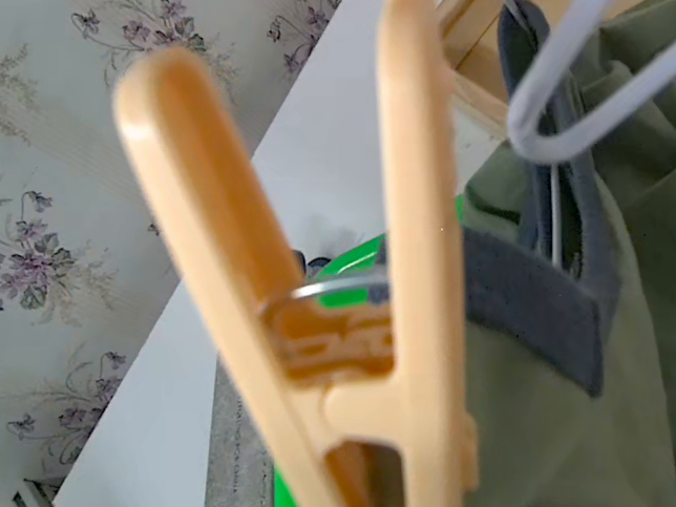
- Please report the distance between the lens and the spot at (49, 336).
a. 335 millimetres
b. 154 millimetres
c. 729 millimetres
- c
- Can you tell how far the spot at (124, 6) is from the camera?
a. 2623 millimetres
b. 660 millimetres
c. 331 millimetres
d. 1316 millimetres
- b
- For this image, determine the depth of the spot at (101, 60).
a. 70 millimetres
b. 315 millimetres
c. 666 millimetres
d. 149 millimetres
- c
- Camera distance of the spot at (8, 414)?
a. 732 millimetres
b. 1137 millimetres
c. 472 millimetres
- a
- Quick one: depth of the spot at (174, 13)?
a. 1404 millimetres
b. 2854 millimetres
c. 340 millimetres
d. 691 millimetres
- d
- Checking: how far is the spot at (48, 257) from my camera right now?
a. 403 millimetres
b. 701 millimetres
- b
